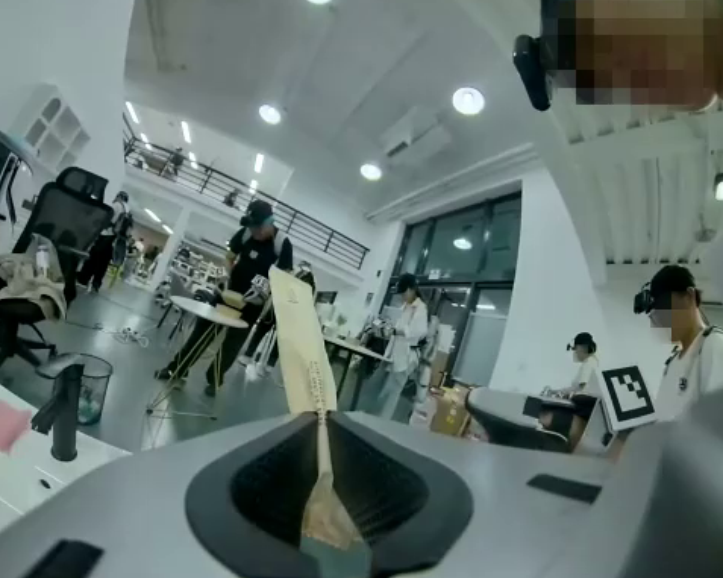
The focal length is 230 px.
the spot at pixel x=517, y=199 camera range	4285mm
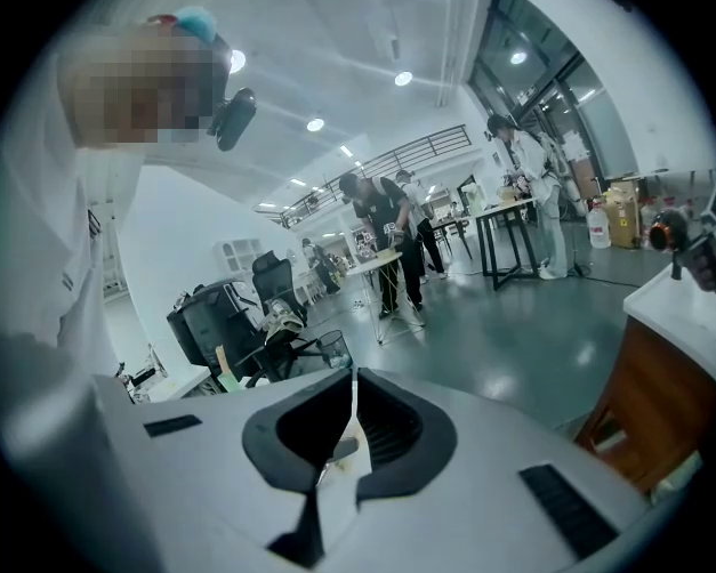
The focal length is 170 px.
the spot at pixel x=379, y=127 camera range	4821mm
